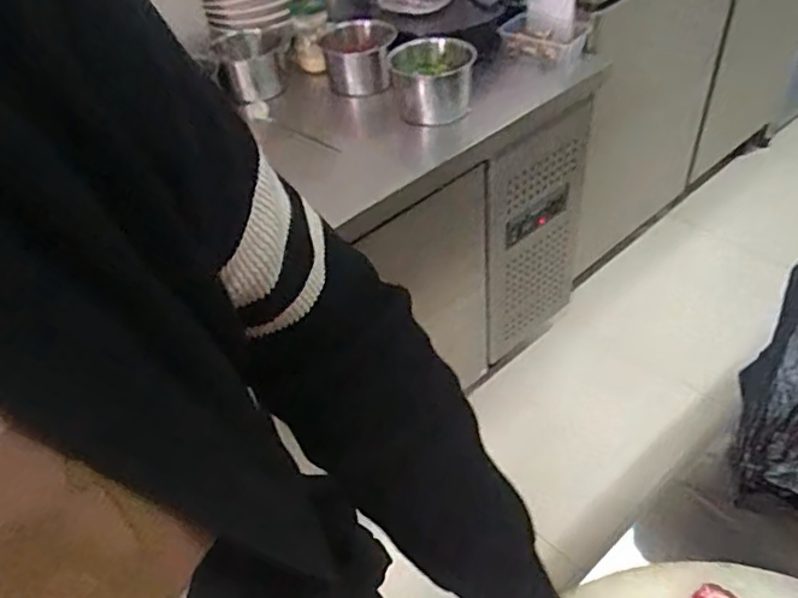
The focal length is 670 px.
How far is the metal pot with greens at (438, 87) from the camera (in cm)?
123.2
